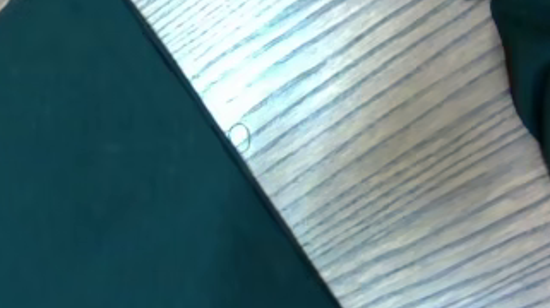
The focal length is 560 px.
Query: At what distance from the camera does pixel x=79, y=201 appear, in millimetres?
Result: 293 millimetres.
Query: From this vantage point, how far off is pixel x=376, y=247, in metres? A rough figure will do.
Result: 0.29 metres.
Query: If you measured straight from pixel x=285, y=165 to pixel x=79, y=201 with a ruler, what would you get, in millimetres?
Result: 114 millimetres.
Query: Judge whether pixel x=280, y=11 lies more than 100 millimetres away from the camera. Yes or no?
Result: Yes.
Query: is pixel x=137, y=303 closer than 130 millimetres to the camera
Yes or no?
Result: No.
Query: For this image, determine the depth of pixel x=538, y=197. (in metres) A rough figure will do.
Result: 0.28 metres.
